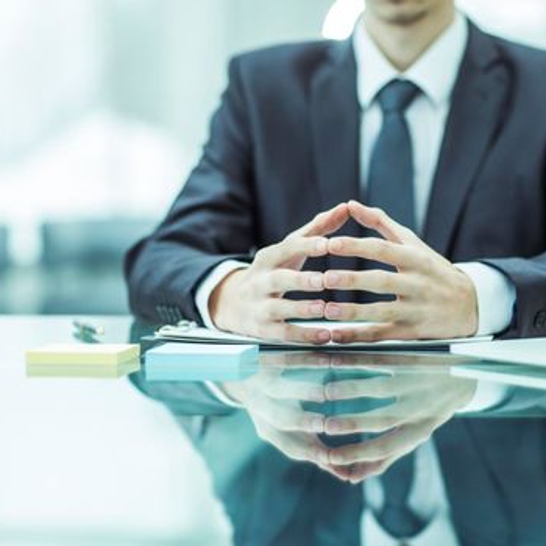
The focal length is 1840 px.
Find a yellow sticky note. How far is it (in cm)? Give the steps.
Pixel: (83, 353)
Endpoints: (27, 354), (138, 353)
Size in pixels = sqrt((138 - 27)^2 + (354 - 353)^2) = 111 px
True size ≈ 8.8 cm
Distance from the camera = focal length * true size / size in pixels = 1840 * 8.8 / 111 = 145.9 cm
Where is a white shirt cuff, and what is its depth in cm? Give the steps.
Pixel: (490, 297)
Endpoints: (478, 262), (501, 331)
Size in pixels = sqrt((501 - 478)^2 + (331 - 262)^2) = 73 px
True size ≈ 6.5 cm
Distance from the camera = focal length * true size / size in pixels = 1840 * 6.5 / 73 = 163.8 cm
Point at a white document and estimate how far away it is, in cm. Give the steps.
Pixel: (287, 345)
Endpoints: (156, 333), (490, 339)
Size in pixels = sqrt((490 - 156)^2 + (339 - 333)^2) = 334 px
True size ≈ 29.3 cm
Distance from the camera = focal length * true size / size in pixels = 1840 * 29.3 / 334 = 161.4 cm
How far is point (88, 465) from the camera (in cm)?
115.0
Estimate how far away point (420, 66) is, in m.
2.141
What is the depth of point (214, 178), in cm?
212.6
